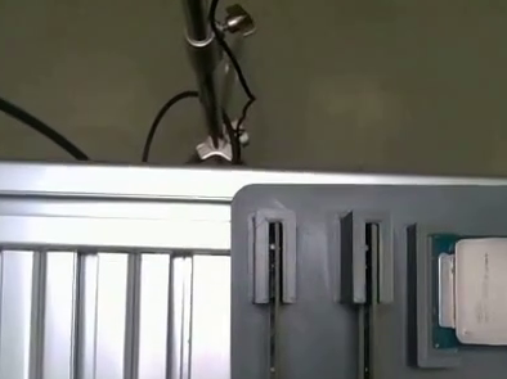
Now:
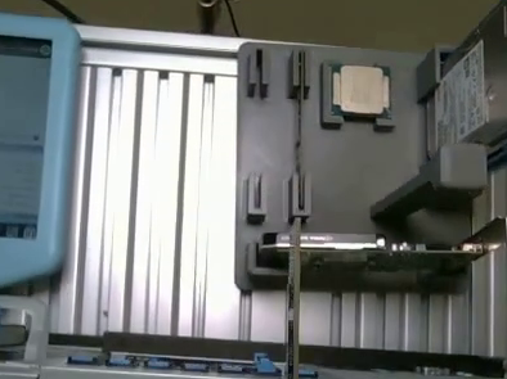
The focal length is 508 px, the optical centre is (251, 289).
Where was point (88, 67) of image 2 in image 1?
out of view
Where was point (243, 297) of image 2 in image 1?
out of view
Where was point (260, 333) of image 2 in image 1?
out of view
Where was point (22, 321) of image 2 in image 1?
out of view
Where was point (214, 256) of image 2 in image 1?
out of view
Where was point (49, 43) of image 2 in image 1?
out of view
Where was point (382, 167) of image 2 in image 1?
out of view
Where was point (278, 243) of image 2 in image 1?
out of view
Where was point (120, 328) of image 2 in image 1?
out of view
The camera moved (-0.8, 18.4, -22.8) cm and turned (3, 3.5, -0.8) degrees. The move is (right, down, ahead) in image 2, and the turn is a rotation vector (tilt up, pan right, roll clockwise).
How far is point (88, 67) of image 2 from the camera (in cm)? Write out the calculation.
In image 1: out of view, so can't triangulate
Depth by eye ≈ 43.6 cm
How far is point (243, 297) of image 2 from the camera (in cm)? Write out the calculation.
In image 1: out of view, so can't triangulate
Depth by eye ≈ 43.5 cm
